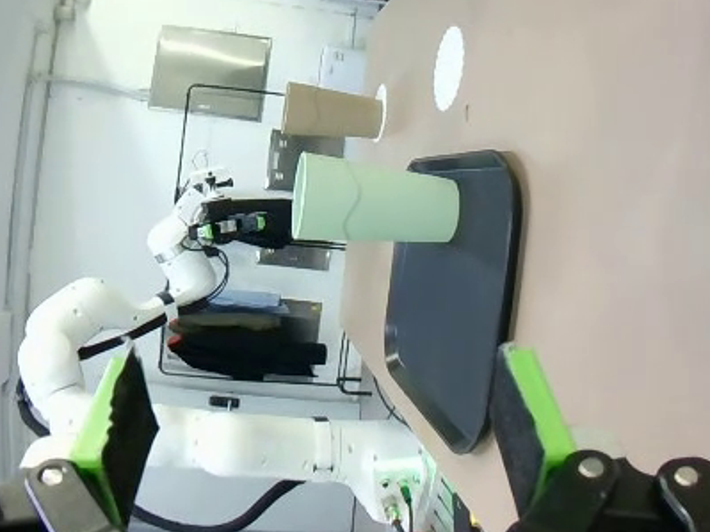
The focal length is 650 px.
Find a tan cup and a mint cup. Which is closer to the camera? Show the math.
Tan cup: at (317, 111), depth: about 100.8 cm
Mint cup: at (346, 200), depth: about 60.0 cm
Depths: 60.0 < 100.8
Closer to the camera: mint cup
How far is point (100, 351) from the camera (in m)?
1.171
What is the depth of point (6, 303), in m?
4.027
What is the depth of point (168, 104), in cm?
432.7
